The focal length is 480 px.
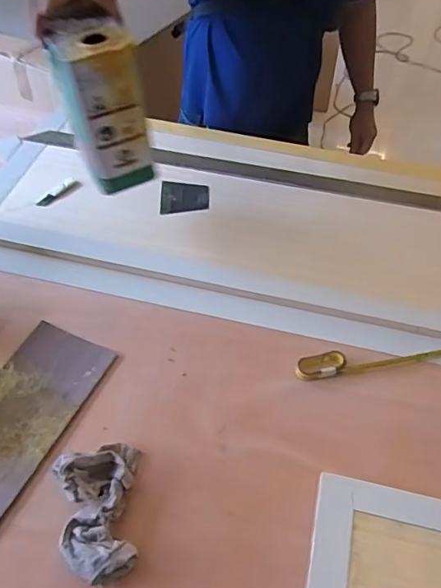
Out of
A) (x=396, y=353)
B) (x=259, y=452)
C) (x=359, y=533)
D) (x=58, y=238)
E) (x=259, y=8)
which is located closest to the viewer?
(x=359, y=533)

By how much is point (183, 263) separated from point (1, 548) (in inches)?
23.89

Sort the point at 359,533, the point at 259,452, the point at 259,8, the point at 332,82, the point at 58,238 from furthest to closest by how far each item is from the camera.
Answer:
the point at 332,82
the point at 259,8
the point at 58,238
the point at 259,452
the point at 359,533

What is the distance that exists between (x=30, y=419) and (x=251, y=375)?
33.9cm

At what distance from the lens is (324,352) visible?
787 mm

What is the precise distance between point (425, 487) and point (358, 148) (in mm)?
966

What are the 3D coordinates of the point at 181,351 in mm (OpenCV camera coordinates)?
(-64, 97, 794)

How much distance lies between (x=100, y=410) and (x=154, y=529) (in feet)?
0.640

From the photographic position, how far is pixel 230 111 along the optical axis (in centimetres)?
121.6

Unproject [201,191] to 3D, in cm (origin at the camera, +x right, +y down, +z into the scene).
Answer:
(-3.8, -21.2, 102.6)

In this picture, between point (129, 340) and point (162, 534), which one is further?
point (129, 340)

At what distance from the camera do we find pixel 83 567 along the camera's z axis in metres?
0.564

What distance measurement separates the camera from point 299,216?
42.39 inches

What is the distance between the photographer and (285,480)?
0.656 metres

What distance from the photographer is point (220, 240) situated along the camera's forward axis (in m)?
1.033

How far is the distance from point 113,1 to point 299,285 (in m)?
0.644

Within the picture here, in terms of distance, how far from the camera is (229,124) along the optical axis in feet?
4.049

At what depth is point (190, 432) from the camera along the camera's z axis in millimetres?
706

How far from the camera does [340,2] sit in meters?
1.153

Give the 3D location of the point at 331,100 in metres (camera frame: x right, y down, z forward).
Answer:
(0.602, -1.039, 2.686)

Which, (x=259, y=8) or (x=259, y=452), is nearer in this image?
(x=259, y=452)

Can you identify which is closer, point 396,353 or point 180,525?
point 180,525

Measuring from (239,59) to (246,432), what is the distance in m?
0.878
